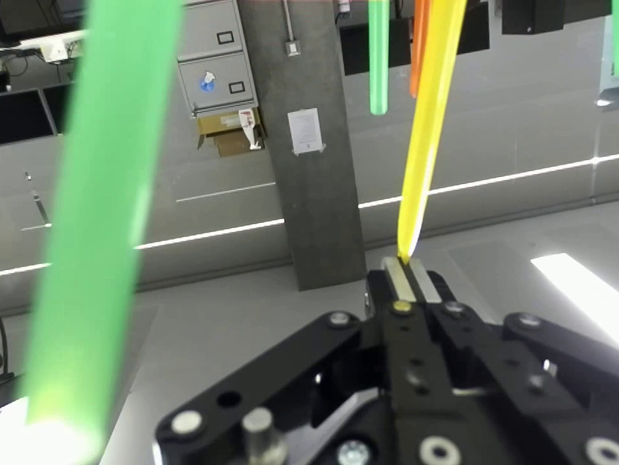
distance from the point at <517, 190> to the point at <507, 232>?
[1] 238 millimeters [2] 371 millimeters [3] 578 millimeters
[3] 578 millimeters
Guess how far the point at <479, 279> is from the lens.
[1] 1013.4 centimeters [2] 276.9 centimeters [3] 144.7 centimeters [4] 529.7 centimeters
[2] 276.9 centimeters
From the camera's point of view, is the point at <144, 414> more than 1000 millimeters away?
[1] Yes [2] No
[1] Yes
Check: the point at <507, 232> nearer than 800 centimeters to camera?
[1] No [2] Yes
[2] Yes
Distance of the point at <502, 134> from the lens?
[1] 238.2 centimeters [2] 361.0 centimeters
[2] 361.0 centimeters
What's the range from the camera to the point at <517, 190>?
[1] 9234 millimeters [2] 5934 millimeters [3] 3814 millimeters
[3] 3814 millimeters
